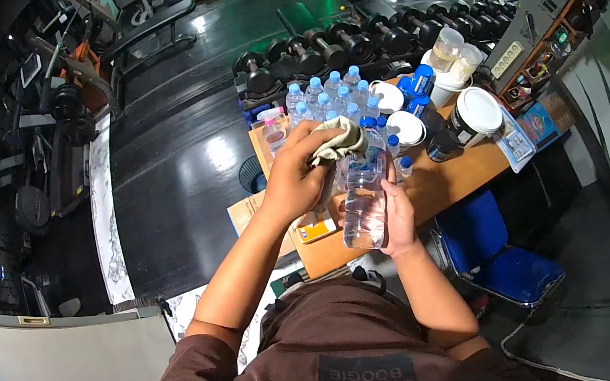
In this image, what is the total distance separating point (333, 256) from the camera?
2.689 feet

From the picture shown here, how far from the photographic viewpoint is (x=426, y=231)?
1.307m

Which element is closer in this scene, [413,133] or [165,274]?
[413,133]

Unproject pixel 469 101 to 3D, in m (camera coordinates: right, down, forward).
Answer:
(0.589, -0.318, 0.743)

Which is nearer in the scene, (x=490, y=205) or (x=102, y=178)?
(x=490, y=205)

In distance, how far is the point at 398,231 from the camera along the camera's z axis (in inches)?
14.83

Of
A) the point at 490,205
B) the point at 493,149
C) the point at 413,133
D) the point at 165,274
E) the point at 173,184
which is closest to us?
the point at 413,133

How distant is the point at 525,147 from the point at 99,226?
295.6cm

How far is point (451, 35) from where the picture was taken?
0.624 meters

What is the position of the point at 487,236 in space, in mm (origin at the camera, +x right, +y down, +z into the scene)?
(978, 264, 1110)

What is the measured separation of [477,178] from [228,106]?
5.950 ft

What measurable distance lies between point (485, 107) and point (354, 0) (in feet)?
5.522

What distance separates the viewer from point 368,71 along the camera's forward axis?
1794mm

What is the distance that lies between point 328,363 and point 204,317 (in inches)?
8.42

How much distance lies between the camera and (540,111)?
1.010m

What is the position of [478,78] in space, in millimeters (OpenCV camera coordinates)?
(864, -561, 981)

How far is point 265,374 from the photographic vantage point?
0.766 ft

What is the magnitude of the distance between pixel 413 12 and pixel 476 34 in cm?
37.7

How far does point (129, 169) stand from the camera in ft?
6.009

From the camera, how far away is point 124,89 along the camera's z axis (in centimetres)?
198.7

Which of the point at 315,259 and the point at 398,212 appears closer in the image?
the point at 398,212

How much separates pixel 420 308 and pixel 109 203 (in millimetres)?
2358

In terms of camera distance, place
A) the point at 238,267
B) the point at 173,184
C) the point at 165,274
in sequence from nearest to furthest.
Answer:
the point at 238,267, the point at 165,274, the point at 173,184
